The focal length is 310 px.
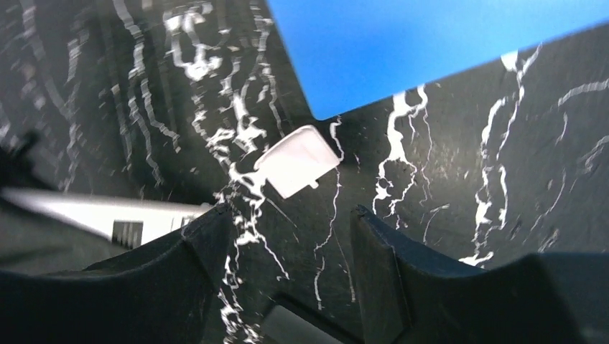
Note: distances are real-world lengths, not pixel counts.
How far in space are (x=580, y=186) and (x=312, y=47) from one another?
179 millimetres

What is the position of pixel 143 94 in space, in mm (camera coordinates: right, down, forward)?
(-111, -56, 213)

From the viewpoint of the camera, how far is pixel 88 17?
7.84 inches

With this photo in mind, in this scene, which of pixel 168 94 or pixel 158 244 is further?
pixel 168 94

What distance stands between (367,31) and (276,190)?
4.61 inches

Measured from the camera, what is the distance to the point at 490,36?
0.511ft

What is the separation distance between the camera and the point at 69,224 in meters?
0.181

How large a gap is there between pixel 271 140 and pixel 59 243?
0.453ft

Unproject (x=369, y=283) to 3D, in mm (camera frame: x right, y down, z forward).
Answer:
(21, 35, 100)

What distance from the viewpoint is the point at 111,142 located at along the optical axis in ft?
0.765

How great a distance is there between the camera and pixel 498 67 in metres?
0.168

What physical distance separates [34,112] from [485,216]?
334 mm

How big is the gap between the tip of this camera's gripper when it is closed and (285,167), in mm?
66

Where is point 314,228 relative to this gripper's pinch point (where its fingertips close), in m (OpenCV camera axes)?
(0.015, 0.022, 0.080)

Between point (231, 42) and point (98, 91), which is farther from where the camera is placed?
point (98, 91)

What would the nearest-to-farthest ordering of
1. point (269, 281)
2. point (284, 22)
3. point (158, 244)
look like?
point (158, 244), point (284, 22), point (269, 281)

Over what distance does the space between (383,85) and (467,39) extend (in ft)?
0.155

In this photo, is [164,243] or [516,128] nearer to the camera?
[164,243]

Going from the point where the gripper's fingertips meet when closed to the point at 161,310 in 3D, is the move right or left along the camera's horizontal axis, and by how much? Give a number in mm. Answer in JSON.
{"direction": "left", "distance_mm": 25}

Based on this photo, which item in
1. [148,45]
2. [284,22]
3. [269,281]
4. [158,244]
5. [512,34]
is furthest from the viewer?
[269,281]

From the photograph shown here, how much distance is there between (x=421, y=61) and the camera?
0.554 ft

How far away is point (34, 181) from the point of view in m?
0.194

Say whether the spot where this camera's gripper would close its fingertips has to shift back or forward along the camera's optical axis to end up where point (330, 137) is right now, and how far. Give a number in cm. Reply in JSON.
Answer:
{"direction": "forward", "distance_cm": 5.1}

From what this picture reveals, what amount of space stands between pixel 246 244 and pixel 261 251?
1.2cm

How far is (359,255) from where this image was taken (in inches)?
4.53

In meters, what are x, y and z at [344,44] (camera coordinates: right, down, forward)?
(0.022, -0.074, 0.175)

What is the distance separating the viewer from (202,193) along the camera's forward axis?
0.235 m
